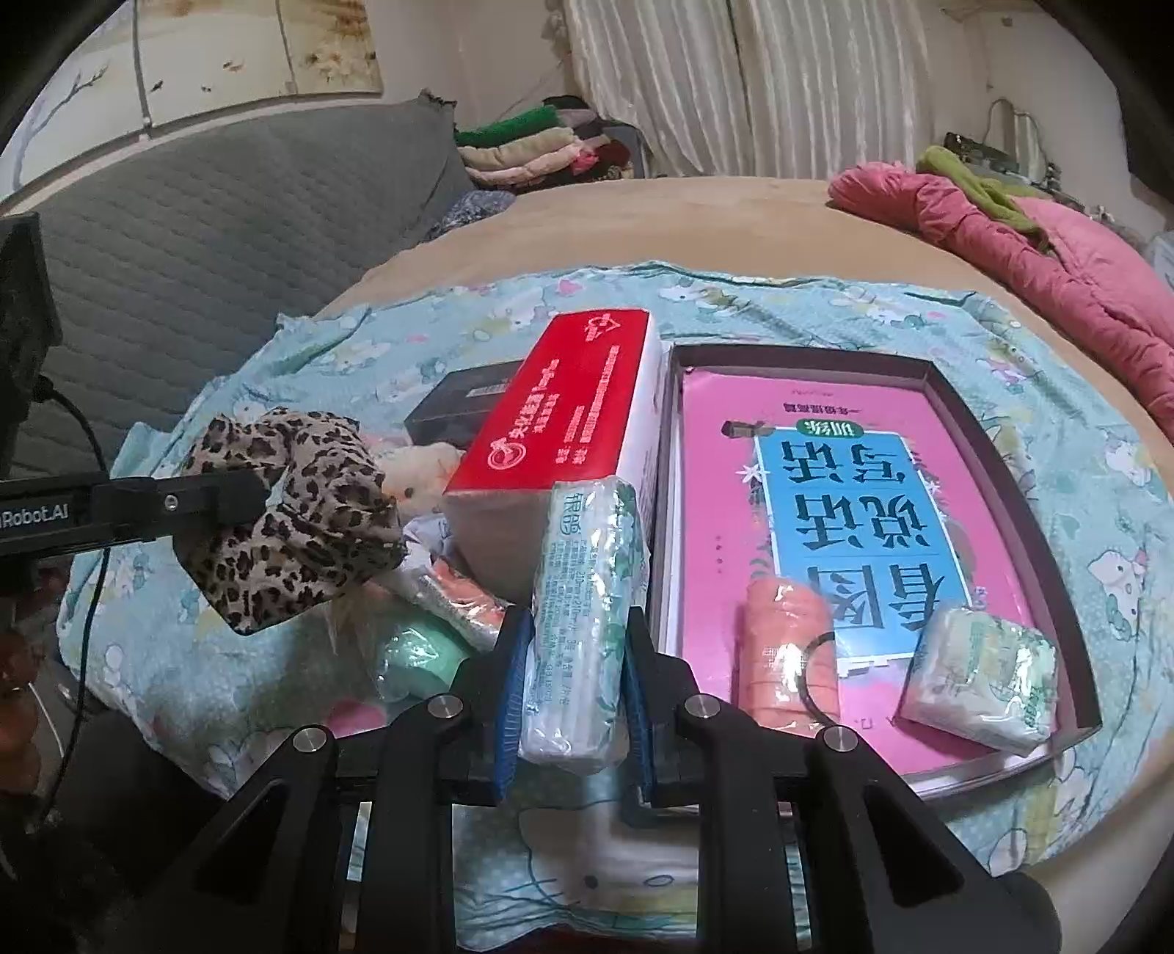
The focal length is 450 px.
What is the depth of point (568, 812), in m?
0.149
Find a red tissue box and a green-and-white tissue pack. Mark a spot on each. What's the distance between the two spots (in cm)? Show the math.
Red tissue box: at (573, 412), depth ≈ 19.4 cm
Green-and-white tissue pack: at (584, 610), depth ≈ 10.4 cm
Offset in the image plane ≈ 6.4 cm
Depth offset = 19.4 − 10.4 = 9.0 cm
Total distance = √(offset in the image plane² + depth offset²) = √(6.4² + 9.0²) = 11.0 cm
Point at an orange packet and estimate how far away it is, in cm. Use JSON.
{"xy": [786, 661], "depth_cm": 15.7}
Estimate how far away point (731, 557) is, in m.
0.219
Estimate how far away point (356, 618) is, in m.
0.191
